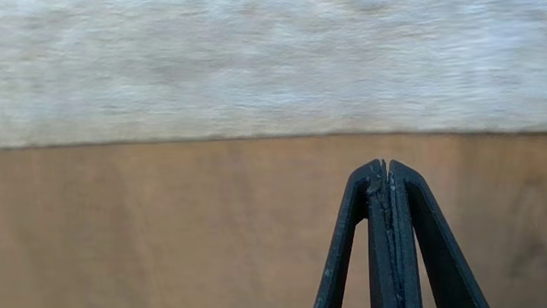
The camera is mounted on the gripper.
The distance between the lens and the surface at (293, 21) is 43.0 centimeters.
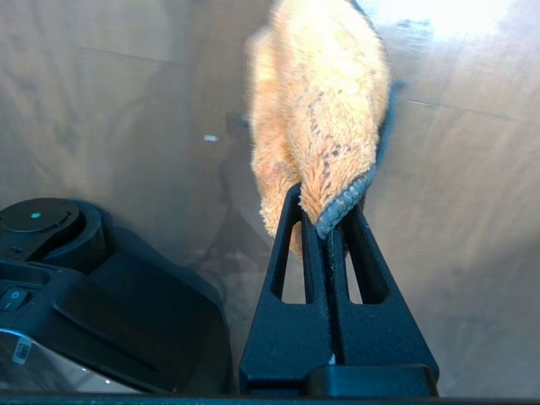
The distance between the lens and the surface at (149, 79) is 42.9 centimeters.
